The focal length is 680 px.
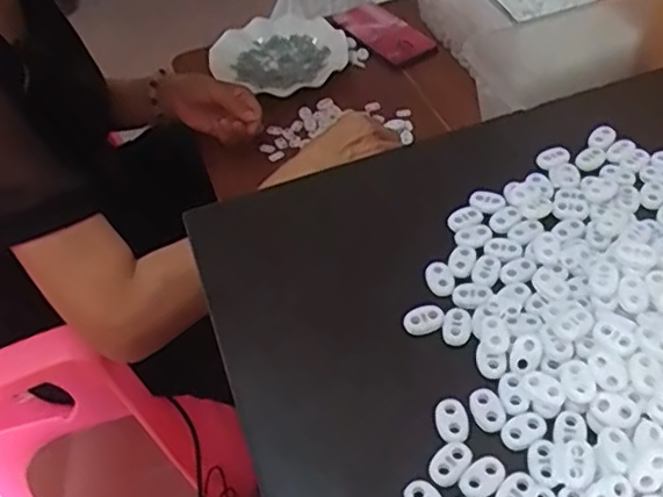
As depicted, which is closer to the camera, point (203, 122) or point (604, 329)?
point (604, 329)

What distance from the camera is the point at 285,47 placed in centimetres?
98.6

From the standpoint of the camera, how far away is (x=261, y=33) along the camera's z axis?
3.320ft

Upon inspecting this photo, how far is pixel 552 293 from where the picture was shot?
360 mm

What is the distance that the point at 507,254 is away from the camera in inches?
15.42

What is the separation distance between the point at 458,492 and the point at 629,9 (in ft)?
2.12

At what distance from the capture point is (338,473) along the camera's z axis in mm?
322

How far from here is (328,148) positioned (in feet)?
2.36

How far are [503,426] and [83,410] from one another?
2.253ft

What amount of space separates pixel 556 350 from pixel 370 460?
109mm

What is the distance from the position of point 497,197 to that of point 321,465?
199mm

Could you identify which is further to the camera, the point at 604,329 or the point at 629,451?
the point at 604,329

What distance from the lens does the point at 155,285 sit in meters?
0.58

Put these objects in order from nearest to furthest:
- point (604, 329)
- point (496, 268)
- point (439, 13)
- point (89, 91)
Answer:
1. point (604, 329)
2. point (496, 268)
3. point (89, 91)
4. point (439, 13)

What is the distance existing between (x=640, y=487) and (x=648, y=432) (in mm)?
26

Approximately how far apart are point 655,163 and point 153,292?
0.40 m

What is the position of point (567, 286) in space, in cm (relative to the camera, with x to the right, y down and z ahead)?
(13.0, 2.1, 36.4)

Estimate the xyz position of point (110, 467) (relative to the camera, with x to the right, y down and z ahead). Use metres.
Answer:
(-0.360, 0.359, 1.143)

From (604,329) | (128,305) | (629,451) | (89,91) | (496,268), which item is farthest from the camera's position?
(89,91)

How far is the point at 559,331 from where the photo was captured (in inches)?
13.40

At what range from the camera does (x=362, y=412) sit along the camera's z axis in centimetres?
34.2

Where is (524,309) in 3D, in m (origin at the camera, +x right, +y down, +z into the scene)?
(0.105, 0.033, 0.363)

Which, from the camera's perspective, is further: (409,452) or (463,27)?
(463,27)
